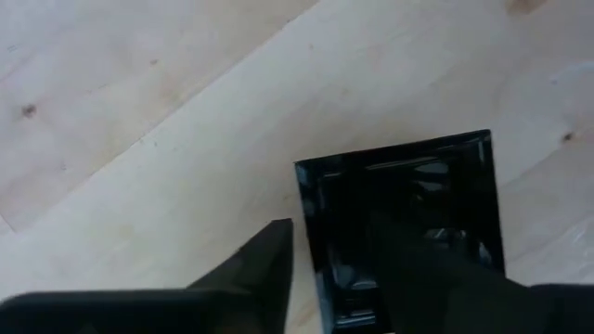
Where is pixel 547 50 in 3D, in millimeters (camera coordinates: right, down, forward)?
(83, -40, 99)

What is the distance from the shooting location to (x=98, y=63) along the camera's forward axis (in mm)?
106

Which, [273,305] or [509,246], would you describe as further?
[509,246]

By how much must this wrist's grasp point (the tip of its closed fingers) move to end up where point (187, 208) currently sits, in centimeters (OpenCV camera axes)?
(-5.2, -0.5, 0.4)

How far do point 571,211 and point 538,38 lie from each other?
0.062 meters

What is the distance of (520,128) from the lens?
0.103 metres

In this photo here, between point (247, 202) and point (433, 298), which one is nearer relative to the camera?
point (433, 298)

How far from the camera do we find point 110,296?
0.035 metres

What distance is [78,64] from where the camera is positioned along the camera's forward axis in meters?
0.107

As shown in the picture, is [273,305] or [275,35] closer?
[273,305]

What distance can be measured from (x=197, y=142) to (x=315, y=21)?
0.193 feet

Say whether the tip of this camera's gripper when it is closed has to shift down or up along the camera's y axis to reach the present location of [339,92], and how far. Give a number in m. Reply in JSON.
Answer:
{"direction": "up", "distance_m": 0.046}

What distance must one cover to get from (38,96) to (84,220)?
4.9cm

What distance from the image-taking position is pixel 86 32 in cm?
10.5

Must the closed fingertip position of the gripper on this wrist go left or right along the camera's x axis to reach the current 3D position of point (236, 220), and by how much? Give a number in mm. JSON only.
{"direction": "left", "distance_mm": 34}

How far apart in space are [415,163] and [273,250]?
0.058 meters

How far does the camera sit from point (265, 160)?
10.9 cm

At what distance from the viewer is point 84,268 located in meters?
0.119

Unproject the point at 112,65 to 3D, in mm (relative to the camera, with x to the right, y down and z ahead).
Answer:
(-67, -37, 106)

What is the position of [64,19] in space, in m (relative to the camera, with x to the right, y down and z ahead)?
(-0.083, -0.053, 0.104)

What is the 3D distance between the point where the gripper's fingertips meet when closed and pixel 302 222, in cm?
0.9

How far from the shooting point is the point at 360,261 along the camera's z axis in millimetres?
108

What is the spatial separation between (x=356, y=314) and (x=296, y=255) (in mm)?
31

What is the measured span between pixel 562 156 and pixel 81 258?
0.603ft

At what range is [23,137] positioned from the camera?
11.1 cm
